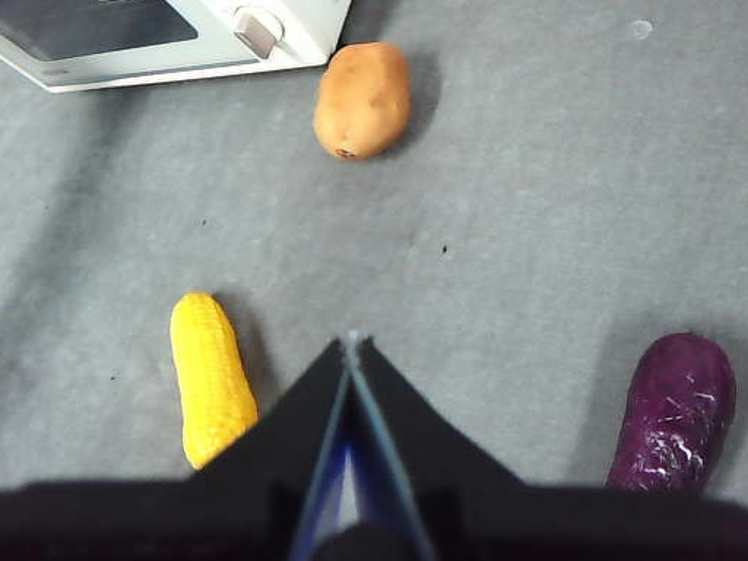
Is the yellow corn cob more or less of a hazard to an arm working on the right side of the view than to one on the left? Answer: Less
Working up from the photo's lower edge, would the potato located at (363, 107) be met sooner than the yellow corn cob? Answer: No
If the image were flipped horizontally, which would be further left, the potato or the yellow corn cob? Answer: The potato
